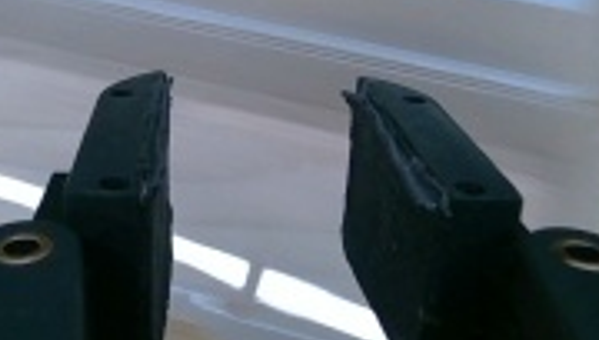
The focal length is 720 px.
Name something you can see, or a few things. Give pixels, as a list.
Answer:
- open clear box [164, 48]

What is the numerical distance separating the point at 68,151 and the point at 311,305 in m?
0.07

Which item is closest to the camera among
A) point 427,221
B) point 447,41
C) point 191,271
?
point 427,221

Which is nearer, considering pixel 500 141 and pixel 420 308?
pixel 420 308

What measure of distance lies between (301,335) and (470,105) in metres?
0.08

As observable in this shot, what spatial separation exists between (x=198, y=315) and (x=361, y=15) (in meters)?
0.10

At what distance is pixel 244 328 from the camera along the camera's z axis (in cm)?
15.7

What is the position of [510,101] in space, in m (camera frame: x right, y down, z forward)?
(0.055, -0.018, 0.198)

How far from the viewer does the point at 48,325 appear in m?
0.06

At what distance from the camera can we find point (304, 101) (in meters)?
0.19

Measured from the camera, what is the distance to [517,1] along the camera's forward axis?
0.22 m

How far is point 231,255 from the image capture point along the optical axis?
0.17 metres

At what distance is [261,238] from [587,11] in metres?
0.12

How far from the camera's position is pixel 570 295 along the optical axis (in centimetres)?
7.3

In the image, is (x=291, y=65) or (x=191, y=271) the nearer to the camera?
(x=191, y=271)

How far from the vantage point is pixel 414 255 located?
0.283 feet

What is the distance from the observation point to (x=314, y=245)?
0.17 metres

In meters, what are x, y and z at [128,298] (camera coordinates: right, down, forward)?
(-0.019, 0.014, 0.080)
